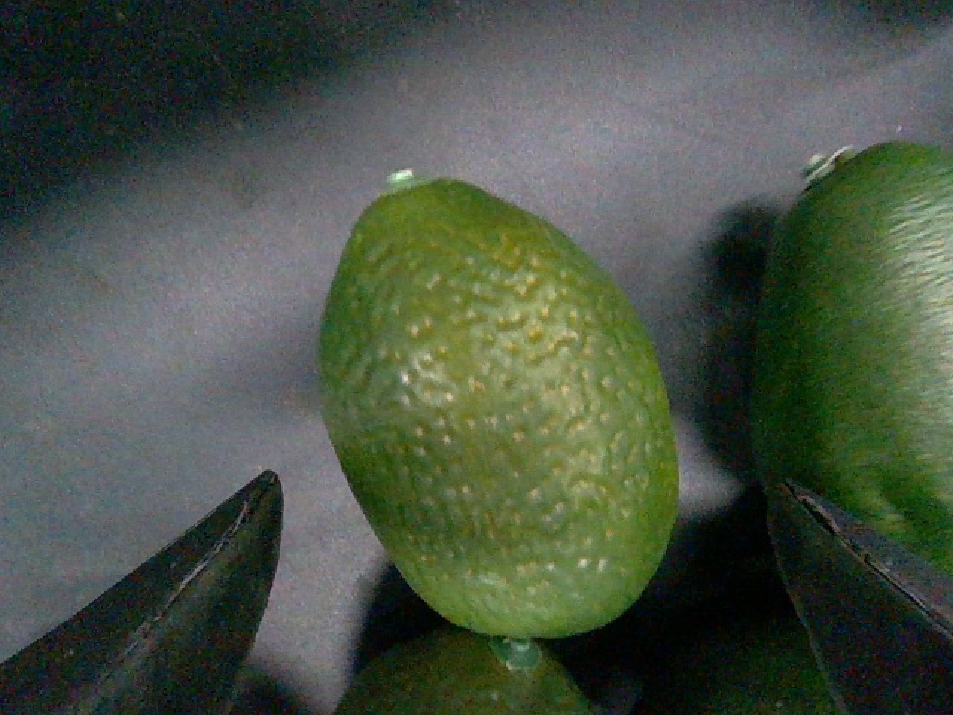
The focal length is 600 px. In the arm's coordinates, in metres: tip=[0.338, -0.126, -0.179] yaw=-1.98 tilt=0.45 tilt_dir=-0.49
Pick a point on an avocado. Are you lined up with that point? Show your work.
Avocado: at (501, 404)
Spot straight below the gripper: (523, 497)
Gap right in the image ≈ -0.006 m
Gap up in the image ≈ 0.018 m
Image right, in the arm's axes = (cos(yaw), sin(yaw)) = (cos(-1.98), sin(-1.98)) = (-0.398, -0.917)
Image up, in the arm's axes = (-sin(yaw), cos(yaw)) = (0.917, -0.398)
Move = gap right × image right + gap up × image up = -0.006 × (-0.398, -0.917) + 0.018 × (0.917, -0.398) = (0.019, -0.002) m
Goal = tip + move = (0.338, -0.126) + (0.019, -0.002) = (0.357, -0.128) m
Length of the move = √(0.019² + (-0.002)²) = 0.019 m
Lined up (within 0.02 m)? 0.019 < 0.02, so yes
